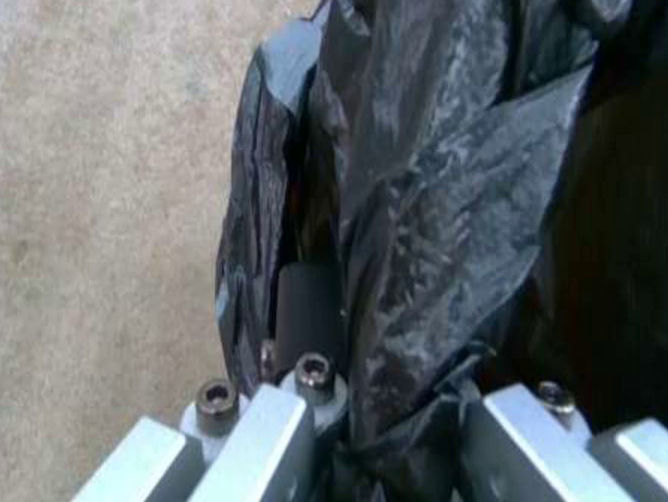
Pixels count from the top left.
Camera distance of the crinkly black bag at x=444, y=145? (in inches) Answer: Its depth is about 3.4 inches.
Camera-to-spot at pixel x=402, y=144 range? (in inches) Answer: Looks like 3.5 inches.
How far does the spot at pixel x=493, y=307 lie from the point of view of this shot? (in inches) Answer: Around 3.5 inches.
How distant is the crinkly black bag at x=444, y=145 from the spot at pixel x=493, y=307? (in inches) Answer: Straight line: 0.9 inches.
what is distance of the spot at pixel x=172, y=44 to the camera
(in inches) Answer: Close to 22.2 inches.
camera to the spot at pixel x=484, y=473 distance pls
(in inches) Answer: I'd say 3.5 inches.
